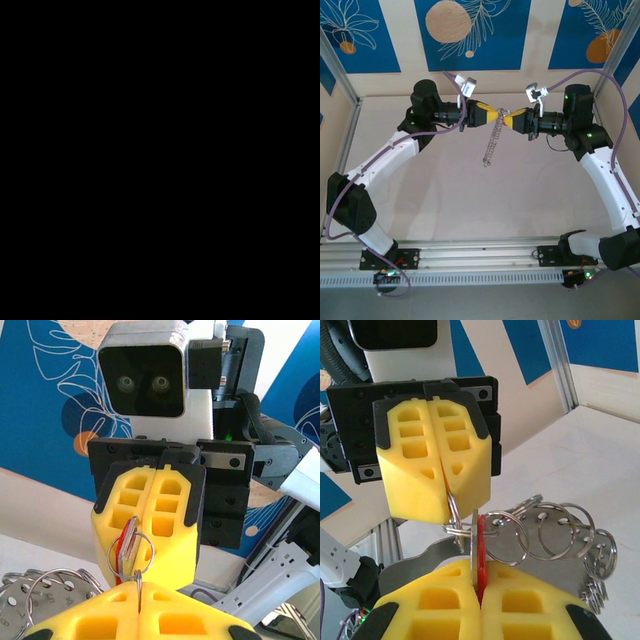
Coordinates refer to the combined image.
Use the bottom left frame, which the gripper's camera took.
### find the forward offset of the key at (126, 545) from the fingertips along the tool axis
around 0.8 inches

